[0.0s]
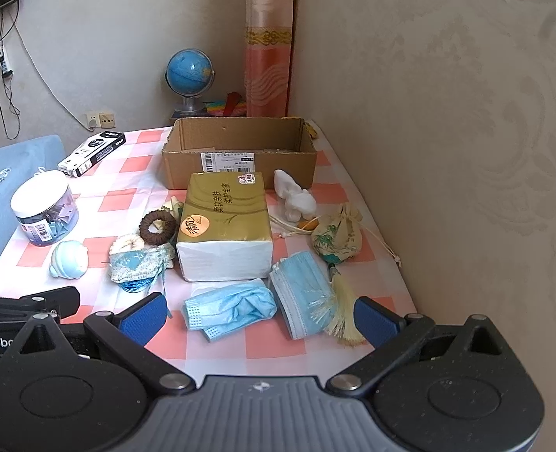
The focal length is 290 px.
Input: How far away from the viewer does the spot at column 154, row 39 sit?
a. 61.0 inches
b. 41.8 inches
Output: b
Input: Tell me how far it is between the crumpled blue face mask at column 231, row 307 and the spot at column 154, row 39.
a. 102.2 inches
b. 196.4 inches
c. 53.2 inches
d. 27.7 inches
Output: c
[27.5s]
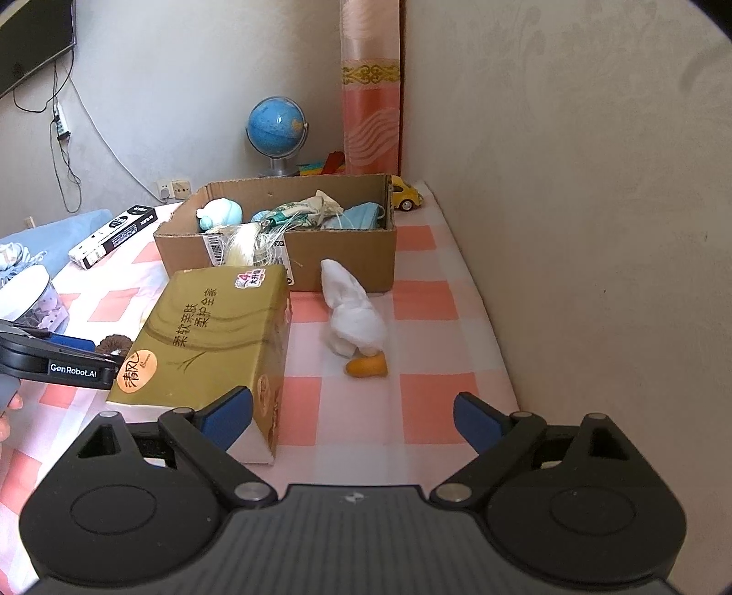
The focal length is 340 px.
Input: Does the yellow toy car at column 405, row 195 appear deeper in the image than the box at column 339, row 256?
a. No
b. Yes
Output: b
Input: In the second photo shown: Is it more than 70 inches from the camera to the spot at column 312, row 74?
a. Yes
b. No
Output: b
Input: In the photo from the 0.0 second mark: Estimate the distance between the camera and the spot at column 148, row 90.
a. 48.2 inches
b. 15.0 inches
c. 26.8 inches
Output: a
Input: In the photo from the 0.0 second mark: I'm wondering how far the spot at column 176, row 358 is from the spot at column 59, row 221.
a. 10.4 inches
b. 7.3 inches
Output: a
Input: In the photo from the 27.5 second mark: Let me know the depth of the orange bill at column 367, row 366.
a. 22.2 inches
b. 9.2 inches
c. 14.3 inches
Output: b
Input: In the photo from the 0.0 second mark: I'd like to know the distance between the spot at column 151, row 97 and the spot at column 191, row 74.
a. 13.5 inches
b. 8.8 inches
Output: a
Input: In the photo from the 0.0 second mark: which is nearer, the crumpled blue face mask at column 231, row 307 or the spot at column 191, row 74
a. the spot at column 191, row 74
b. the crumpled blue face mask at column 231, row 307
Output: b
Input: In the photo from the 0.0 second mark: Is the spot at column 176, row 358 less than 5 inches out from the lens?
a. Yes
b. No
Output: b
